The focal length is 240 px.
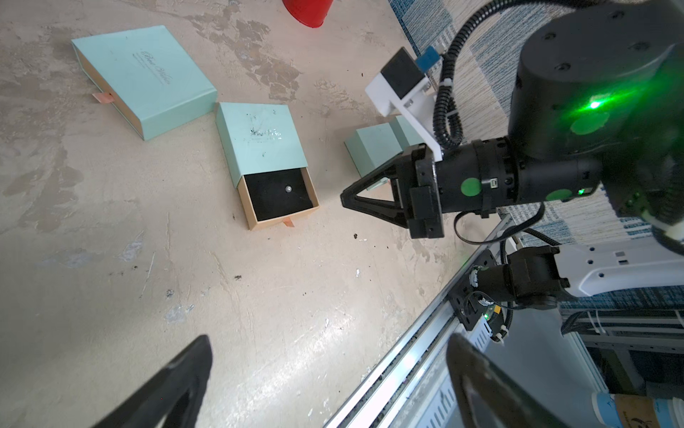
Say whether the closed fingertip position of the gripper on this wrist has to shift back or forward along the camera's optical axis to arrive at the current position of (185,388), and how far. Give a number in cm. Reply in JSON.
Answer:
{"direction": "back", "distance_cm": 2.4}

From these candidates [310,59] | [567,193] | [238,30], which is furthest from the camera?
[310,59]

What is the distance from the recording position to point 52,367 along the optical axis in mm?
174

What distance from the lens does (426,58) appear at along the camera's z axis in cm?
20.1

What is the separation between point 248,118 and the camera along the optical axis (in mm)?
284

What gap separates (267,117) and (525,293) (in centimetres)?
46.7

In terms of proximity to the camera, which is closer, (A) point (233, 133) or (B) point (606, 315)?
(A) point (233, 133)

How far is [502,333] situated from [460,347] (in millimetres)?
498

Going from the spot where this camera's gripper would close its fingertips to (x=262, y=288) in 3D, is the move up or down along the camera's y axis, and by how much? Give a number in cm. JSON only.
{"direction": "down", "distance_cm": 3.4}

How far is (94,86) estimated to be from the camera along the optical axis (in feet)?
0.818

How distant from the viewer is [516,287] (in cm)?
39.7

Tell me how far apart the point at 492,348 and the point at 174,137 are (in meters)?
0.598

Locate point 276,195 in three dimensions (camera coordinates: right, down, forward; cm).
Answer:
(-6.4, -1.3, 28.6)

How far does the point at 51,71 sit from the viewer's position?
0.774ft

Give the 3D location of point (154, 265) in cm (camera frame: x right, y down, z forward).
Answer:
(-16.4, 5.1, 22.3)

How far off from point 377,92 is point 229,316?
0.247 metres

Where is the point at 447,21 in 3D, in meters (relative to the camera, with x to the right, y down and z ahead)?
(0.315, -0.469, 0.643)

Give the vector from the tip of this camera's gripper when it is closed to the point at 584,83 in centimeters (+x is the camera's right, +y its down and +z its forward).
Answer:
(12.6, -10.8, 2.4)

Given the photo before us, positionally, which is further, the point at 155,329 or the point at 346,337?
the point at 346,337

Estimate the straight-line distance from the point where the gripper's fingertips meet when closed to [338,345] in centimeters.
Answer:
22.8

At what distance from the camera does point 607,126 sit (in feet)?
0.433

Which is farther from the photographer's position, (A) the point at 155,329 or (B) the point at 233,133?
(B) the point at 233,133

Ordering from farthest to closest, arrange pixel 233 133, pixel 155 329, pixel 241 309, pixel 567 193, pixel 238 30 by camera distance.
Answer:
pixel 238 30
pixel 233 133
pixel 241 309
pixel 155 329
pixel 567 193

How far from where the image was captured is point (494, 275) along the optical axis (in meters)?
0.435

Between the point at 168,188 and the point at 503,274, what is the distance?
524 millimetres

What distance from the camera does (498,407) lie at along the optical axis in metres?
0.069

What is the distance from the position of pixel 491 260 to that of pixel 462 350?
54.2 cm
